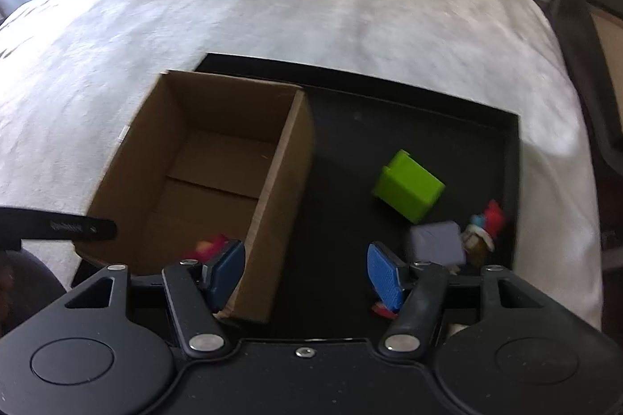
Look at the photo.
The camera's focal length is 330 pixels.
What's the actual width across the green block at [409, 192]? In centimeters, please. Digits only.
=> 5.5
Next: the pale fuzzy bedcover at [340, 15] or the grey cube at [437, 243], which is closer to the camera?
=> grey cube
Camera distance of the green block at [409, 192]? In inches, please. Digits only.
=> 10.7
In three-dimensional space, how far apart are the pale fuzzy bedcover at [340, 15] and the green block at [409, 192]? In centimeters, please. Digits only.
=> 36.1
